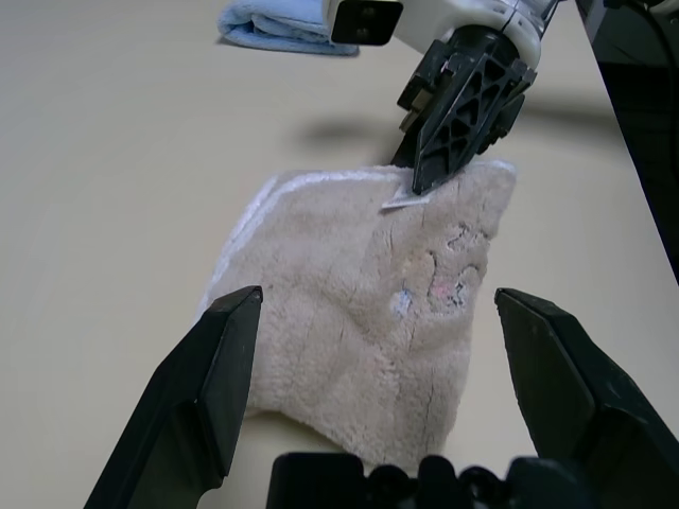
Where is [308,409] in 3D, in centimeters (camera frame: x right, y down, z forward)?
(-1.2, 5.9, 16.2)

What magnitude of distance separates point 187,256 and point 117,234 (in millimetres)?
54

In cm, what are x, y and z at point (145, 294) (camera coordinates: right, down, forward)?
(-10.7, 2.0, 23.0)

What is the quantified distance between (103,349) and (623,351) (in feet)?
0.857

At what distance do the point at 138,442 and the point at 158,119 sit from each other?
0.353m

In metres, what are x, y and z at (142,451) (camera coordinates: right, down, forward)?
(-0.030, 0.029, 0.063)

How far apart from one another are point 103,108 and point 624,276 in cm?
42.6

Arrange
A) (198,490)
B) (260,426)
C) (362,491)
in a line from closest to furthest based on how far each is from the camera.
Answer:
(362,491), (198,490), (260,426)

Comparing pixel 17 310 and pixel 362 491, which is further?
pixel 17 310

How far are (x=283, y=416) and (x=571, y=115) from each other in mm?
354

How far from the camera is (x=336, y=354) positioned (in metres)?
0.163

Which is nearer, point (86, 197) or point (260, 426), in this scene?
point (260, 426)

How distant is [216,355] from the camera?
8.3cm

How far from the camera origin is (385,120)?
355 millimetres

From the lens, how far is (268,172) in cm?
30.2

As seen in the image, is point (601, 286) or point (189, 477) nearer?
point (189, 477)

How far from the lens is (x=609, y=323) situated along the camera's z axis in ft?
0.721

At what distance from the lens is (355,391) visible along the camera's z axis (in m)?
0.160

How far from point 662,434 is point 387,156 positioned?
0.272 m

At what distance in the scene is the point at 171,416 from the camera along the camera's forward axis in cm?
7.0

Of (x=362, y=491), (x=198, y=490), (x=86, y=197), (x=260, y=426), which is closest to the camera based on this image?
(x=362, y=491)

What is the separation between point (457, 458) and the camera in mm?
174

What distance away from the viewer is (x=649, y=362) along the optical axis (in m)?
0.205
